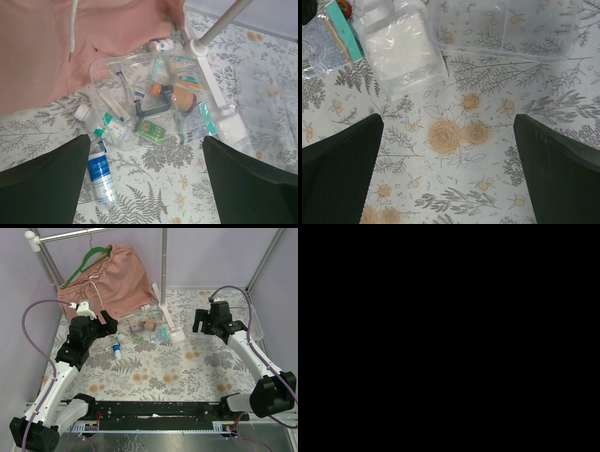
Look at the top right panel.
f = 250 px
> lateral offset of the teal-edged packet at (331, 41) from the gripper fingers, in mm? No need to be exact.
left by 150
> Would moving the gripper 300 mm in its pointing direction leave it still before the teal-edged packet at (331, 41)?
No.
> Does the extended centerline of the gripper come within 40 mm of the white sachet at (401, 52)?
No.
